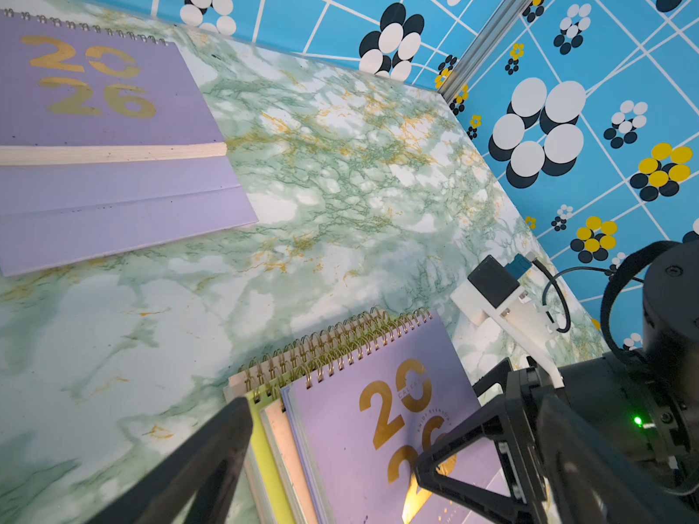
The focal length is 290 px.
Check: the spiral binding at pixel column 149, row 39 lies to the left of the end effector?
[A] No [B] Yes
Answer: B
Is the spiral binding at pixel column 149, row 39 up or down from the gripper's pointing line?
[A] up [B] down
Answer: A
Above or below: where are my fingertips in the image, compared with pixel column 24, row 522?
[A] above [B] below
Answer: A
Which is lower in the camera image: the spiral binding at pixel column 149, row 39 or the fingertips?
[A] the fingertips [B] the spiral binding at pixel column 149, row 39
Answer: A
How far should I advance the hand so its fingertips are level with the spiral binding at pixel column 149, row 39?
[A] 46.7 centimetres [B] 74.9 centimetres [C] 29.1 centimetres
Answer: C
